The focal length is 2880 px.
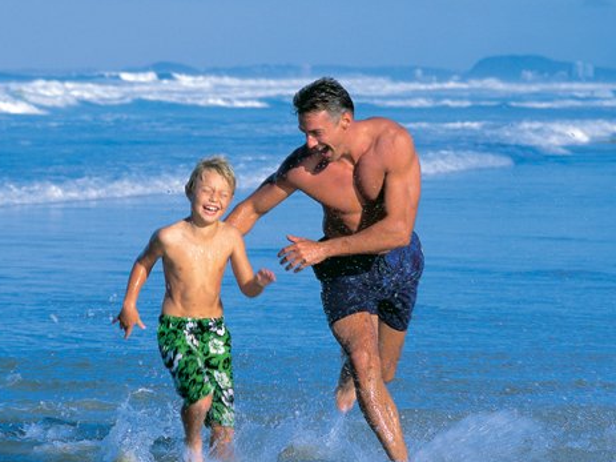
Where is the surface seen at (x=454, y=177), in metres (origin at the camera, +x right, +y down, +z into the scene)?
(2.20, -0.80, 43.29)

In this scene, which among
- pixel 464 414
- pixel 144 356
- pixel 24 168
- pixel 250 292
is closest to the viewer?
pixel 250 292

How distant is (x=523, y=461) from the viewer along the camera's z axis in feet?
40.8

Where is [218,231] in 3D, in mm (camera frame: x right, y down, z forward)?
(-370, 0, 11957)

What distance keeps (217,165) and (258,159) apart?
1413 inches

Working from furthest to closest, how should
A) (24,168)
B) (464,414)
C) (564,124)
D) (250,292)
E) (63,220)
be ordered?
(564,124)
(24,168)
(63,220)
(464,414)
(250,292)

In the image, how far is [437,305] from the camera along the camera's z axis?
20326 millimetres

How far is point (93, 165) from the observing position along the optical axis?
43493 millimetres

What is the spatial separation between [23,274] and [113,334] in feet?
13.5

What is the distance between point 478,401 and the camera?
49.1 ft

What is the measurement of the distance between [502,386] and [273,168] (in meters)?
30.0

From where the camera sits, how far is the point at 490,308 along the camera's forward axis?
20.1 meters

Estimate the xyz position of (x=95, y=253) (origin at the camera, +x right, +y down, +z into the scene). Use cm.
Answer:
(-189, 20, 2552)

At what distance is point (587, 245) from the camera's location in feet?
86.2

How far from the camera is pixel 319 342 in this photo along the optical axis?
718 inches

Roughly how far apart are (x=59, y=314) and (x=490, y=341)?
3187mm

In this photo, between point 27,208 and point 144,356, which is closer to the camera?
point 144,356

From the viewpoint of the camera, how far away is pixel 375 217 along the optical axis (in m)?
12.1

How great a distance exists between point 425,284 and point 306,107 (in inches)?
425

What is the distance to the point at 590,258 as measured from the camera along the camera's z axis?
2466 centimetres

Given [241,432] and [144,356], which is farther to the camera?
[144,356]

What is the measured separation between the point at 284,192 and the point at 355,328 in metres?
0.66

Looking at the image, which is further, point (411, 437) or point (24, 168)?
point (24, 168)
